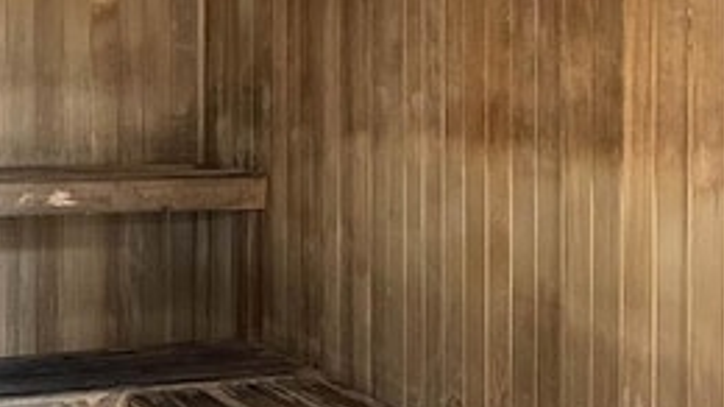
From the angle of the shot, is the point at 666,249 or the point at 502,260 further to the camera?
the point at 502,260

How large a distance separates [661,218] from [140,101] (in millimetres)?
2063

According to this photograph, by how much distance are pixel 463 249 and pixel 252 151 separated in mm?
1067

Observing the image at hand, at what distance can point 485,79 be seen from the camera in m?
2.34

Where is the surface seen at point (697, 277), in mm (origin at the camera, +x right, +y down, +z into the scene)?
(500, 107, 1924)

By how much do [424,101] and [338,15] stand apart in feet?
1.40

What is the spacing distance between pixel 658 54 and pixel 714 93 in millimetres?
127

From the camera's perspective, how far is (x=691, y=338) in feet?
6.38

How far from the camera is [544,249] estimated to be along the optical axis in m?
2.24

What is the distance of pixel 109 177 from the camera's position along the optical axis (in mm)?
3217

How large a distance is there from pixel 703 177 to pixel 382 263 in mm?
998

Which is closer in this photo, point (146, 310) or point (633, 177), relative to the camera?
point (633, 177)

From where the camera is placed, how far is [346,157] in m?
2.88

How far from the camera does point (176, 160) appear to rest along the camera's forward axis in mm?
3712

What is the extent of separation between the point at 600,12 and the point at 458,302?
71 cm

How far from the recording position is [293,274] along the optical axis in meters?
3.20

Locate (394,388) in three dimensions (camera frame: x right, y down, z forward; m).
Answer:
(0.07, 0.41, 2.76)

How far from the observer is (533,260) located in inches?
89.5

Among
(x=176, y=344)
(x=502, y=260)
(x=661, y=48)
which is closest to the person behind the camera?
(x=661, y=48)

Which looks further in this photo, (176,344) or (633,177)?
(176,344)

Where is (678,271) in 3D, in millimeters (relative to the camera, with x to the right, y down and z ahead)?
(481, 101, 1960)

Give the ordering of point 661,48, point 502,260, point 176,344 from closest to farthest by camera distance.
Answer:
point 661,48
point 502,260
point 176,344

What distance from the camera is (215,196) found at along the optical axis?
3.25m
